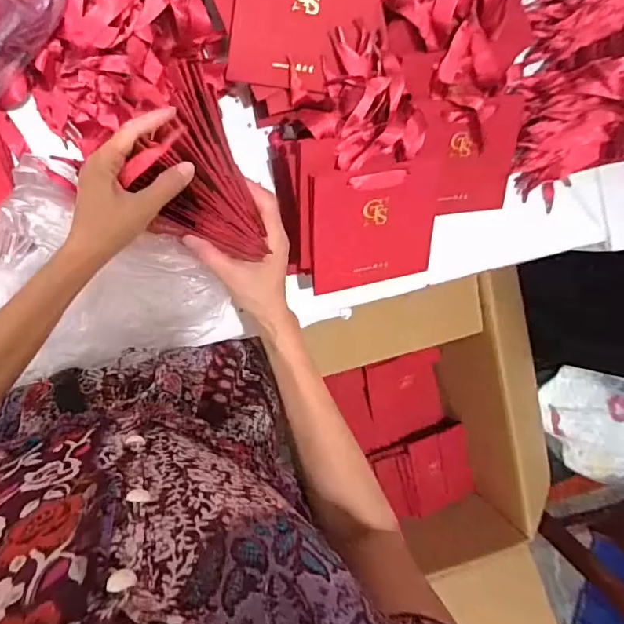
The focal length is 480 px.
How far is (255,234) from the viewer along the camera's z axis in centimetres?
42.0

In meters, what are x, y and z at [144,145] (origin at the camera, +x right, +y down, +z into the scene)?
(-0.141, -0.140, 0.369)

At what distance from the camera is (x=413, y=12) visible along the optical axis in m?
0.494

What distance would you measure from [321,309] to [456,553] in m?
0.685

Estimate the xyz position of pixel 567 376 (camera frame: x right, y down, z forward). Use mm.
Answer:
(508, 116, 1167)

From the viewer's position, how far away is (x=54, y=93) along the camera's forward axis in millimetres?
441

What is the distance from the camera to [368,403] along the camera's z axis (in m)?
1.083

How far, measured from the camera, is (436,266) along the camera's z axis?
66.6 centimetres

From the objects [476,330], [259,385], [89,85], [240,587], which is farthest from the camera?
[476,330]

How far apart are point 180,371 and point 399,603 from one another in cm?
25.4

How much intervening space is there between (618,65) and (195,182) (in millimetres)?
486

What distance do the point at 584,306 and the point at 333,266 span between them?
0.704m

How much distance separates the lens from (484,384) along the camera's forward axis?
1.003m

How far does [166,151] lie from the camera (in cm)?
37.0

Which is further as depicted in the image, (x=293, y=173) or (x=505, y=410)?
(x=505, y=410)

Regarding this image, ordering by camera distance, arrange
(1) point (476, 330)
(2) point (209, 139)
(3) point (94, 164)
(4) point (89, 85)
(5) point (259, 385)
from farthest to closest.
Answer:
(1) point (476, 330) > (5) point (259, 385) > (4) point (89, 85) > (2) point (209, 139) > (3) point (94, 164)

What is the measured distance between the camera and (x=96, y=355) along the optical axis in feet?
1.537

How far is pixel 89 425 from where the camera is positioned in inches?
12.79

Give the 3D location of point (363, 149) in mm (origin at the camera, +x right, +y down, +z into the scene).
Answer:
(46, -165, 480)

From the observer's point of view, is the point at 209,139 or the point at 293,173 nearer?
the point at 209,139

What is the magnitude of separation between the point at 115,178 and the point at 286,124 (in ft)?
0.822

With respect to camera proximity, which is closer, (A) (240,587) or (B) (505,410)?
(A) (240,587)

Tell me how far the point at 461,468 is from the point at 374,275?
669mm
